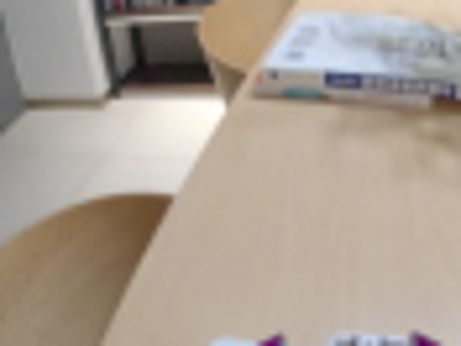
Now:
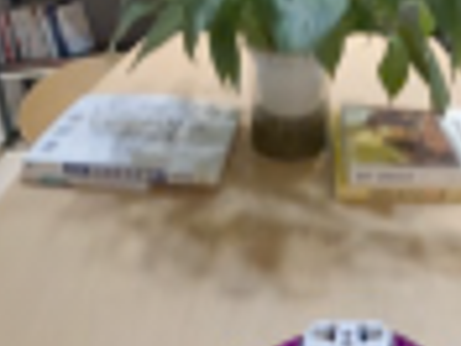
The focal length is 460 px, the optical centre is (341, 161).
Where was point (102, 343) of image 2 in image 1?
out of view
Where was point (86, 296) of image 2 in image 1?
[418, 213]
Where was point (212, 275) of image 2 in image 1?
out of view
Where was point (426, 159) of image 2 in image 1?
out of view
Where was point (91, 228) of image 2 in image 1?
[383, 142]
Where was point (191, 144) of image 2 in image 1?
out of view
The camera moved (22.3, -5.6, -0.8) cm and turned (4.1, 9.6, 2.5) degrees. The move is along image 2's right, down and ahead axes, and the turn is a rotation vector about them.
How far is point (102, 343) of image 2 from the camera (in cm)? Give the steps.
Same point in image 1: out of view, so can't triangulate
Depth: about 30.1 cm
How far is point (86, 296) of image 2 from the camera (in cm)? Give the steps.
Same point in image 1: (418, 213)
Lens distortion: too large to triangulate
Depth: about 33.9 cm
